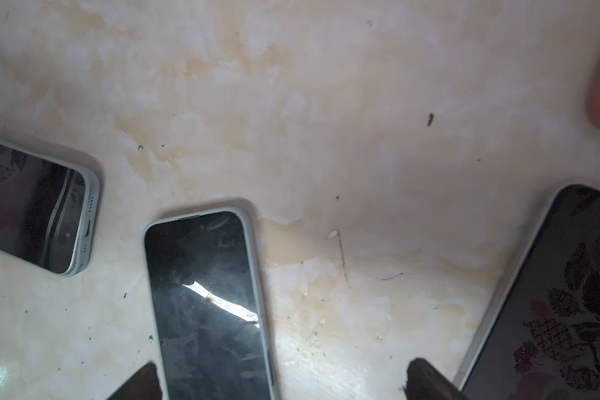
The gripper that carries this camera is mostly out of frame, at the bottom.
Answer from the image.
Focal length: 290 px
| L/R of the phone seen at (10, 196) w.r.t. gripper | left |
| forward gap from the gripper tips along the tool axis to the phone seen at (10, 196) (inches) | 4.9 |
